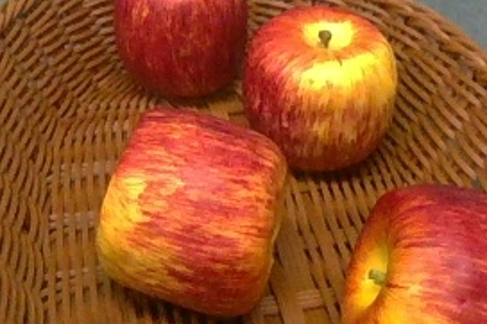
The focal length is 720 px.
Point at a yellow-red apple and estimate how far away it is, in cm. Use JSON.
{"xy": [317, 88], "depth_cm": 29.8}
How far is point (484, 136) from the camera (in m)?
0.30
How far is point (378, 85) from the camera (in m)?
0.30
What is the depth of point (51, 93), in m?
0.37
